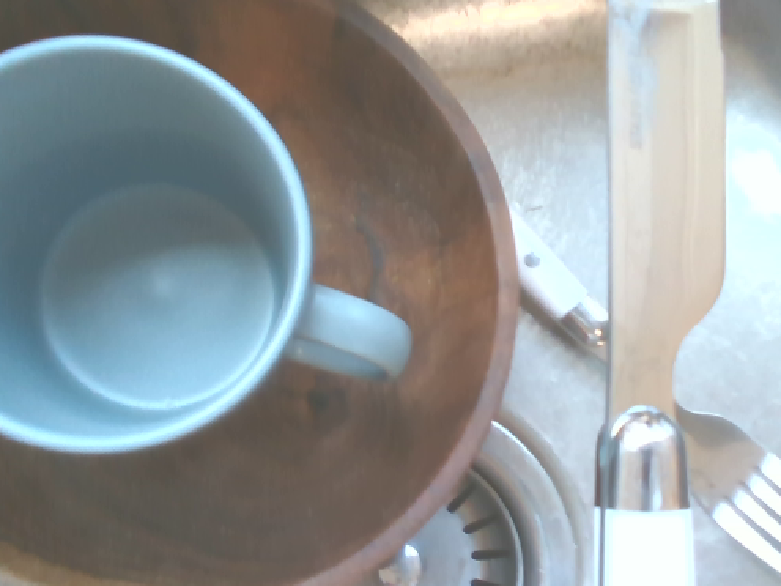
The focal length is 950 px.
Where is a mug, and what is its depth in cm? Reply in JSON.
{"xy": [115, 248], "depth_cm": 28.3}
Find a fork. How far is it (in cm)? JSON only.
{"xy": [775, 515], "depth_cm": 29.5}
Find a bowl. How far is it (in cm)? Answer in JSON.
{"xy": [432, 388], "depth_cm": 28.3}
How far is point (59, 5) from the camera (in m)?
0.260
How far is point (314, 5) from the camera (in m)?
0.263
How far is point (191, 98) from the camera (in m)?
0.223
